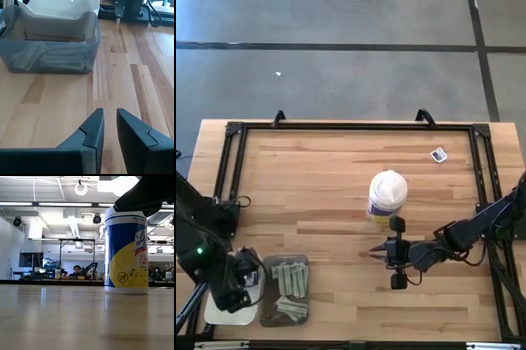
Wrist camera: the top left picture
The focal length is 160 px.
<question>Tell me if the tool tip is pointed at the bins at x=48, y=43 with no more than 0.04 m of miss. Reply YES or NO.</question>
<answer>NO</answer>
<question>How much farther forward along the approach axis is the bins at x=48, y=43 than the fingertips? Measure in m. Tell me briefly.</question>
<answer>Approx. 0.187 m.</answer>
